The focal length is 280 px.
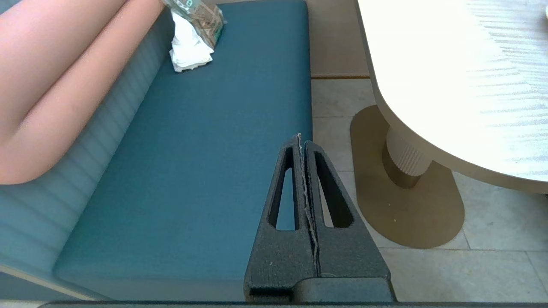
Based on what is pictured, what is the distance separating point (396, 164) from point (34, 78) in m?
1.077

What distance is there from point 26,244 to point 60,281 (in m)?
0.109

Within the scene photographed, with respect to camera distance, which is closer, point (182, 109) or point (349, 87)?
point (182, 109)

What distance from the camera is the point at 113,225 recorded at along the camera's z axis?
59.3 centimetres

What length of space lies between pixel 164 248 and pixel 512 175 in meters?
0.554

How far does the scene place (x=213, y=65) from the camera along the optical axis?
0.933m

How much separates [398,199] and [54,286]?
1.080m

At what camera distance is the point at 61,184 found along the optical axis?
589mm

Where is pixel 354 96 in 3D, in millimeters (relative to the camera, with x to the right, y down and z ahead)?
(439, -342, 1565)

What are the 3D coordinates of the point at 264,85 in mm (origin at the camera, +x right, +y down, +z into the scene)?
(-32, -217, 842)

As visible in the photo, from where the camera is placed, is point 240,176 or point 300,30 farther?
point 300,30

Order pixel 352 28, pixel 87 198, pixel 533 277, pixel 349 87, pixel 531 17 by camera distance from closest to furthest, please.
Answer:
1. pixel 531 17
2. pixel 87 198
3. pixel 533 277
4. pixel 352 28
5. pixel 349 87

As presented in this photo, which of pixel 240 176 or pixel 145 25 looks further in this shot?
pixel 145 25

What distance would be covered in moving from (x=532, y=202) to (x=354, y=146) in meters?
0.691

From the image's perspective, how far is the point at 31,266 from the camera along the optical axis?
1.731 feet

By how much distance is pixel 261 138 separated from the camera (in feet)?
2.315

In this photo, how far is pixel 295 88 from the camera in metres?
0.824

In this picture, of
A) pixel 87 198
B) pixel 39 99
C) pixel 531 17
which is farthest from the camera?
pixel 87 198

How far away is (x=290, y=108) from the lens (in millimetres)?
768

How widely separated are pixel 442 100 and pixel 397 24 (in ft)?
0.618

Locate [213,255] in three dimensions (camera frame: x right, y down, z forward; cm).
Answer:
(-11.8, 18.6, 53.5)

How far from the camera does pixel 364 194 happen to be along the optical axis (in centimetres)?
112.7

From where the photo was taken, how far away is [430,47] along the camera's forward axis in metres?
0.414
